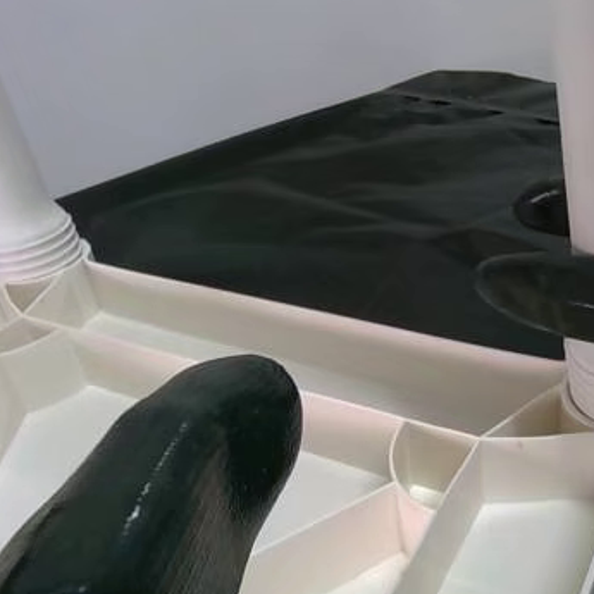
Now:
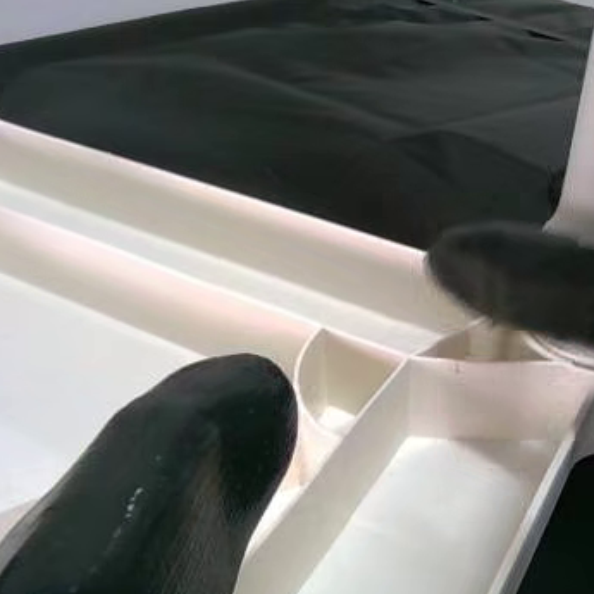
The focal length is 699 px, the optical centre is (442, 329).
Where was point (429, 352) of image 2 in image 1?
[496, 433]
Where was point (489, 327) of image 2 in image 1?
[542, 409]
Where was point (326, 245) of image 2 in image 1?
[397, 349]
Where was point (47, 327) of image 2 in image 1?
hidden
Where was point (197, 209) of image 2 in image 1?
[284, 327]
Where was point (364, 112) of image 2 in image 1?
[403, 217]
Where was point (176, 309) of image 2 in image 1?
hidden
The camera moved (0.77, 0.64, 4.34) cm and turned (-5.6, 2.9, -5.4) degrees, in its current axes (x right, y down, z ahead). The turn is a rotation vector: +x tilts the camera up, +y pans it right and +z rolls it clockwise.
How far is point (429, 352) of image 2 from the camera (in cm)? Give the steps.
Match in image 1: (496, 433)
Lens distortion: small
Without the rotation = (496, 433) rotated by (5.6, -2.9, 5.4) degrees = (453, 367)
Shift in x = 453 − 429 = 24 px
Pixels from centre = 453 − 442 = 11 px
Depth = (focal length × move right − pixels from centre × move ahead) / shift = (699 × 0.77 − 11 × 4.34) / 24 = (538.23 − 47.74) / 24 = 490.49 / 24 = 20.4 cm
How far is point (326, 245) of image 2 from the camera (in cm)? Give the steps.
Match in image 1: (397, 349)
Lens distortion: small
Without the rotation = (397, 349) rotated by (5.6, -2.9, 5.4) degrees = (363, 275)
Shift in x = 363 − 326 = 37 px
Pixels from centre = 363 − 442 = -79 px
Depth = (focal length × move right − pixels from centre × move ahead) / shift = (699 × 0.77 − (-79) × 4.34) / 37 = (538.23 − (-342.86)) / 37 = 881.09 / 37 = 23.8 cm
